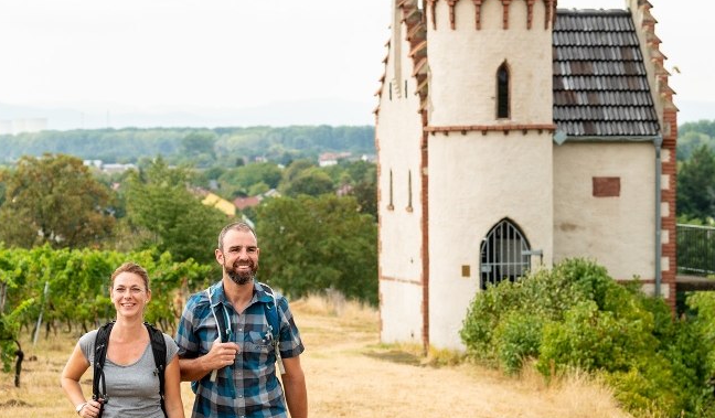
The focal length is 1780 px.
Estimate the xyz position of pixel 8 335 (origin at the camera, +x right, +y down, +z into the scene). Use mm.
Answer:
(-6064, 2203, 30804)

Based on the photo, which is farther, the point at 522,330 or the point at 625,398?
the point at 522,330

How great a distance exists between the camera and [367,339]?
44613mm

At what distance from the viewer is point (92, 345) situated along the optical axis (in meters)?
10.4

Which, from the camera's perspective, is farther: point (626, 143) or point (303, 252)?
point (303, 252)

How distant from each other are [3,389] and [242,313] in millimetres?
20671

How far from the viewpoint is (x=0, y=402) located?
90.5 ft

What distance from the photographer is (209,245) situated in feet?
216

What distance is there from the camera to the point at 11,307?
37942 millimetres

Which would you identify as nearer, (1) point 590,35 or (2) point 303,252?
(1) point 590,35

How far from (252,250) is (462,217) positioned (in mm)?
27351

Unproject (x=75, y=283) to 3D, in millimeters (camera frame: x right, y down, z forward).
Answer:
(-6398, 1702, 40311)

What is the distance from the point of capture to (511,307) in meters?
36.1

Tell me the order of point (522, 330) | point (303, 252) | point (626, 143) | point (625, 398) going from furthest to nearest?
point (303, 252), point (626, 143), point (522, 330), point (625, 398)

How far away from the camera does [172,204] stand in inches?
2578

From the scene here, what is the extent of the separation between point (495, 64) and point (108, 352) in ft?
90.3

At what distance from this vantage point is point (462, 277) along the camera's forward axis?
1483 inches

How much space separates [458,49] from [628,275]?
21.7ft

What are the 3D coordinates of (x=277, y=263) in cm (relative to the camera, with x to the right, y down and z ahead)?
(-334, 226, 7436)

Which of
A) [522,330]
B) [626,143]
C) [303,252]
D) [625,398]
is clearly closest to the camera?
[625,398]

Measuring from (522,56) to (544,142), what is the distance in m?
1.88

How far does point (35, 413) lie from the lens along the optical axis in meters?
25.8

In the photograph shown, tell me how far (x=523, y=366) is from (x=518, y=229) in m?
5.68
